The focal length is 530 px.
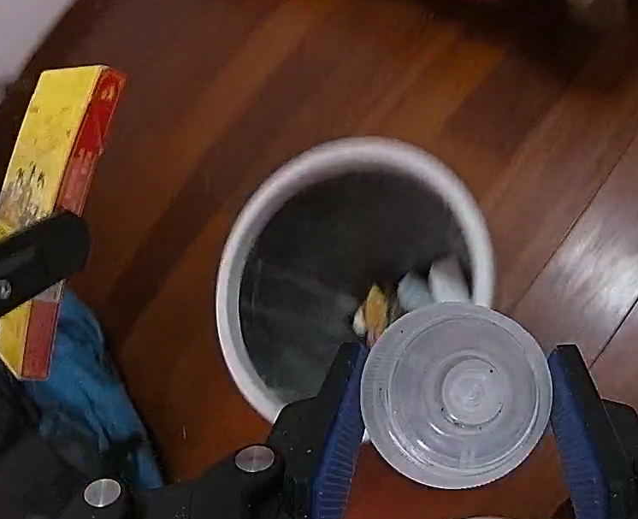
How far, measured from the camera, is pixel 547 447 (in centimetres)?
52.5

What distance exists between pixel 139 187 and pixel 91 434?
0.496 m

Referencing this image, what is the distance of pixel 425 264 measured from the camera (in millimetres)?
576

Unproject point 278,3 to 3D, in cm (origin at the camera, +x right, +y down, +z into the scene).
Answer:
(-10.4, -50.4, 97.5)

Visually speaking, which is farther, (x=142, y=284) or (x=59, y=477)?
(x=142, y=284)

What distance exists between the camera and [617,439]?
0.257ft

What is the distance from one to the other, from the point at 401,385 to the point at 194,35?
1117 mm

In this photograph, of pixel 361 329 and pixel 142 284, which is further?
pixel 142 284

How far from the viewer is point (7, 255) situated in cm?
12.9

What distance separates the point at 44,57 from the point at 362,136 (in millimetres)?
1236

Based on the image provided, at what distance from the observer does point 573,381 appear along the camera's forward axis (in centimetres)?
9.7

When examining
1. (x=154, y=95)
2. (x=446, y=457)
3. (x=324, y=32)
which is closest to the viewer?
(x=446, y=457)

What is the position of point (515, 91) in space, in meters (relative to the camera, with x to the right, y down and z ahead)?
(0.267, -0.235, 0.671)

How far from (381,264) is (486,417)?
473 mm

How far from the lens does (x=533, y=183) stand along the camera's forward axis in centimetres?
62.2

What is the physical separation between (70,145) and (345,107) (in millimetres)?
687

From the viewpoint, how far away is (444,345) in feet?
0.422

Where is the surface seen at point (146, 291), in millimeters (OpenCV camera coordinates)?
(-304, 58, 888)

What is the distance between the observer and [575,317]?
1.809 feet

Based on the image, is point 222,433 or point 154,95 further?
point 154,95

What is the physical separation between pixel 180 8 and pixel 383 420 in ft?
4.110

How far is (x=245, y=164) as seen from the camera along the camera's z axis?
86.4cm

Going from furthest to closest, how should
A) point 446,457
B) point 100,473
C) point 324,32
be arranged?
point 324,32
point 100,473
point 446,457
